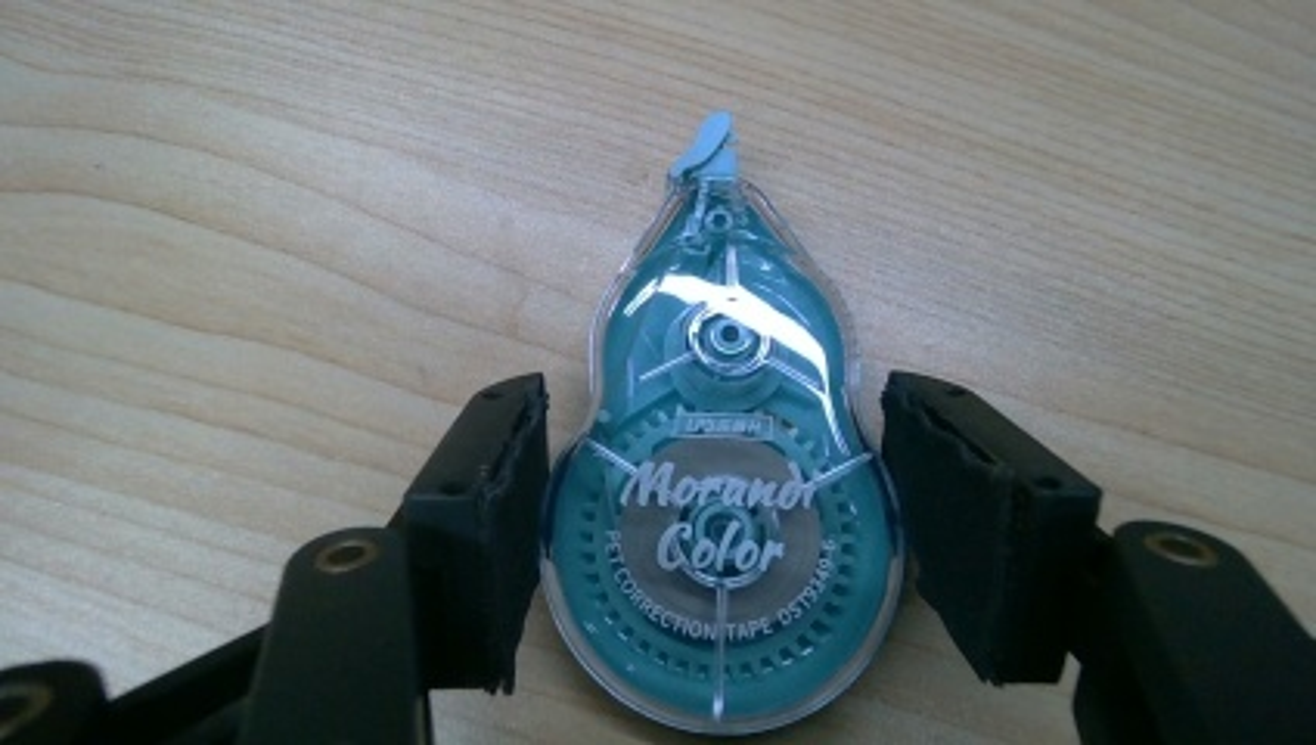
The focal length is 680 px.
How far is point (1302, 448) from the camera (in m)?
0.114
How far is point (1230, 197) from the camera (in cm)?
12.6
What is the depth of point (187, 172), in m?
0.127
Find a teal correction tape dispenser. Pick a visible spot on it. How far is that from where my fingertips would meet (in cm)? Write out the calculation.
Where the fingertips would meet: pixel (710, 411), depth ≈ 11.2 cm
Teal correction tape dispenser: pixel (724, 550), depth ≈ 8.1 cm
Ahead = object depth − fingertip depth = 8.1 − 11.2 = -3.1 cm
Right of the fingertips ≈ -0.1 cm
Down from the fingertips ≈ 1.5 cm
Distance = √(ahead² + right² + down²) = √((-3.1)² + (-0.1)² + 1.5²) = 3.4 cm
